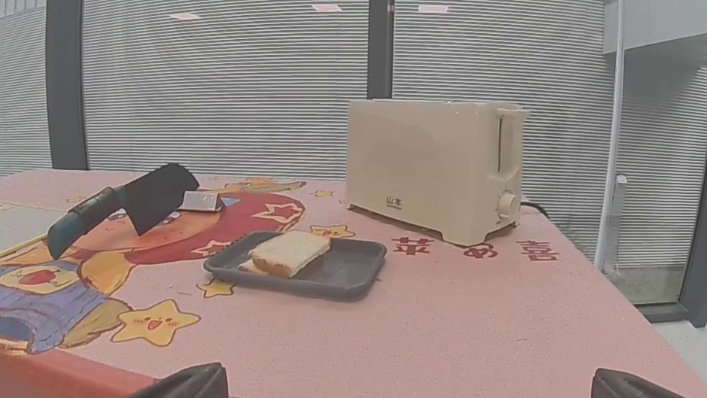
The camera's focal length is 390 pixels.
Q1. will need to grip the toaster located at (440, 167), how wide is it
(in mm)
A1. 153 mm

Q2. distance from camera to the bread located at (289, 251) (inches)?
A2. 13.8 in

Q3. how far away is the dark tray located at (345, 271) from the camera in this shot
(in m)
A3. 0.363 m

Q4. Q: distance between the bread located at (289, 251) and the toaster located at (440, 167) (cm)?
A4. 19.4 cm

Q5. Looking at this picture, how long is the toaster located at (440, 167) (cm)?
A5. 24.0 cm

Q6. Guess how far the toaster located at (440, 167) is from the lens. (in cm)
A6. 45.2 cm

